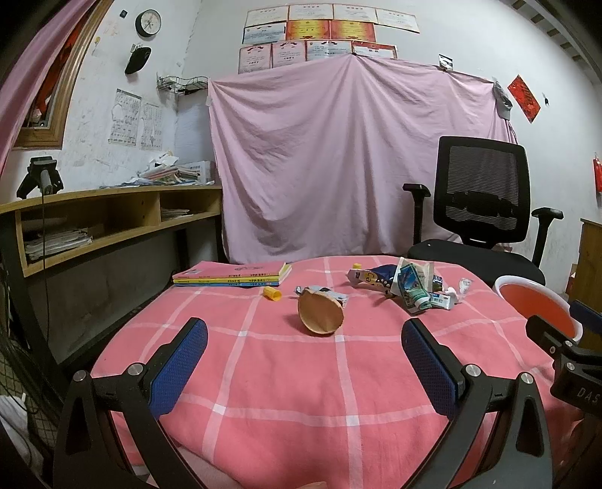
Q1. Estimate the camera's range to the crushed brown paper cup @ (320, 314). A rough figure will do.
A1. 0.24 m.

Q2. Check whether the yellow cap @ (272, 293) lies at a greater depth than the wooden shelf desk @ (109, 222).
A2. Nope.

Q3. Depth reading at the spot at pixel (414, 419)? A rough figure will do.
A3. 0.13 m.

